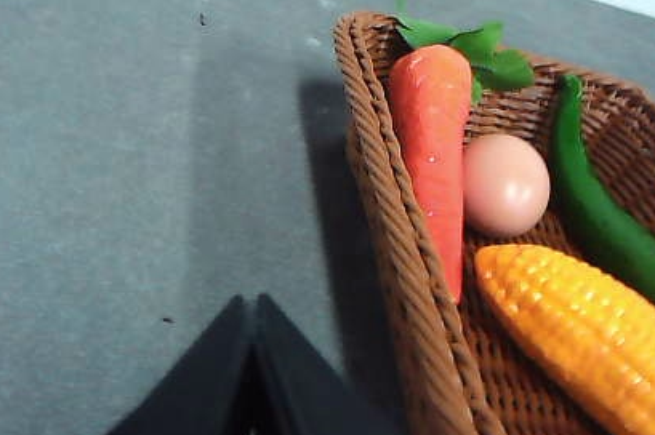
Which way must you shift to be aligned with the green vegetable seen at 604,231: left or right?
right

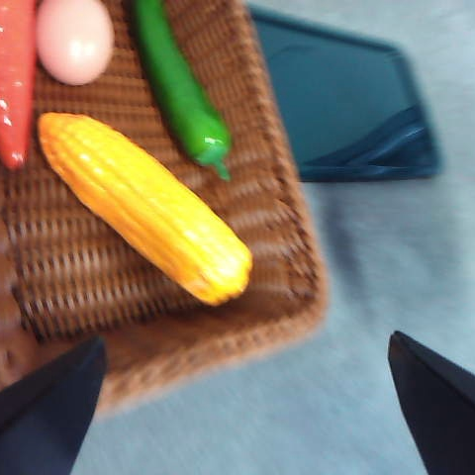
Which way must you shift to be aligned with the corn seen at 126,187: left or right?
left

